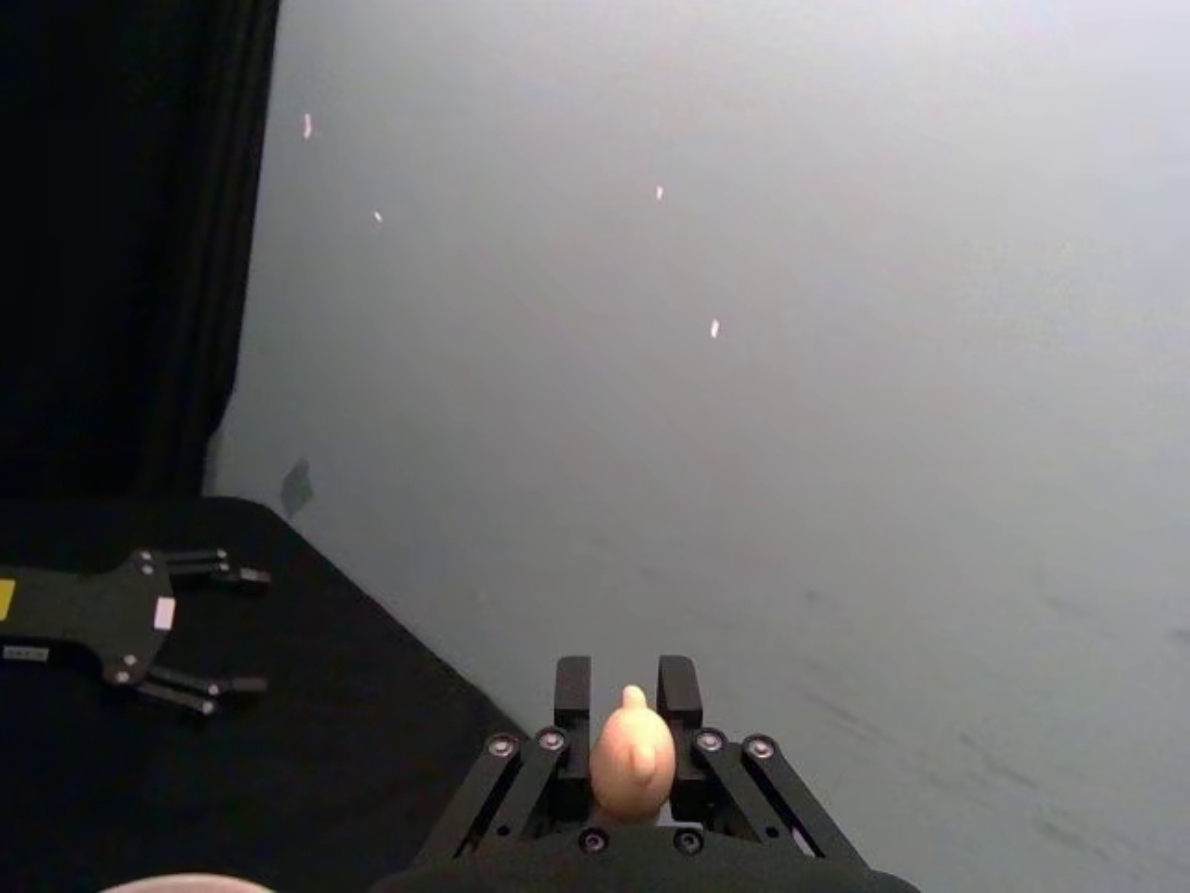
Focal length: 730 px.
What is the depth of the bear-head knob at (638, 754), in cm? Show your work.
Actual size: about 1.5 cm
Opposite edges: (592, 754), (675, 754)
Apparent size = 675 - 592 = 83 px
Depth = focal length * actual size / apparent size = 730 * 1.5 / 83 = 13.2 cm
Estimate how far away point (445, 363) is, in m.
0.691
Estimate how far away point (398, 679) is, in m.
0.624
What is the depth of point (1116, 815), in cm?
36.1
